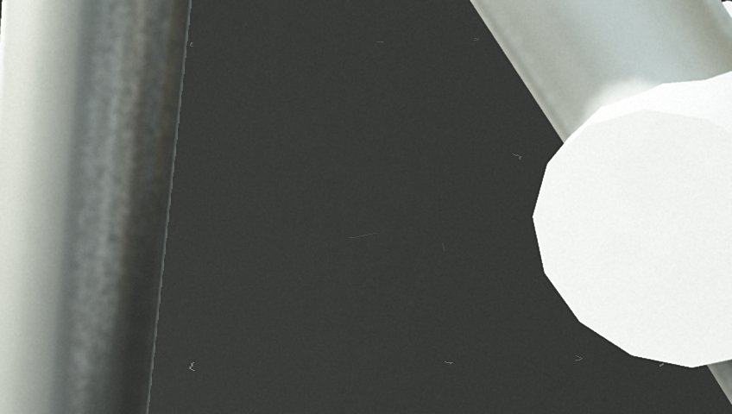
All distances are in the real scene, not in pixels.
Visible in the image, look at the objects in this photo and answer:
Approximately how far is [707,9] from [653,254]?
0.052 metres

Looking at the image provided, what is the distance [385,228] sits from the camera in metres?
1.002

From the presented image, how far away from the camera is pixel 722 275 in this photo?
1.363 ft

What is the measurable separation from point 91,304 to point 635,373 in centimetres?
41.6

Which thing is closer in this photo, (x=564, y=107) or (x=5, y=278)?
(x=564, y=107)

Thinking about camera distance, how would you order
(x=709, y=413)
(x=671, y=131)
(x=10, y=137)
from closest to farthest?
(x=671, y=131), (x=10, y=137), (x=709, y=413)

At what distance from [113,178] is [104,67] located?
0.030 m

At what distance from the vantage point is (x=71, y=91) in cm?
48.0

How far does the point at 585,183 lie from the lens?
41.9 cm

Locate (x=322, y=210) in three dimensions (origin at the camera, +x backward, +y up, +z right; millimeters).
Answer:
(-1019, -2, -22)

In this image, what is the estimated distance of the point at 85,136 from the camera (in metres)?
0.486

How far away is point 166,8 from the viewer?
478mm

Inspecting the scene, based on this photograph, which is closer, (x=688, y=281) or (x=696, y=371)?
(x=688, y=281)

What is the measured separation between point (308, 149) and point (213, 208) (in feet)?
0.265

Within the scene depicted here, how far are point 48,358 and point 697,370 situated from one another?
1.404 ft

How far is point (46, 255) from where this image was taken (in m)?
0.505

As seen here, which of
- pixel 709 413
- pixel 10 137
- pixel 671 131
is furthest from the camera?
pixel 709 413

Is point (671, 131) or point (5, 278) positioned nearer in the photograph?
point (671, 131)

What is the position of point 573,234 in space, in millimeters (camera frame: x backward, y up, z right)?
(-426, -6, 43)

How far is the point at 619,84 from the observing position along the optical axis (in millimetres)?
418

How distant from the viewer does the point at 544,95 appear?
43.1cm

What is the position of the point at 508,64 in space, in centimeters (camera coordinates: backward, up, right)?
(-118.0, 8.2, 8.2)

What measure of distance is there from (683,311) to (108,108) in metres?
0.146
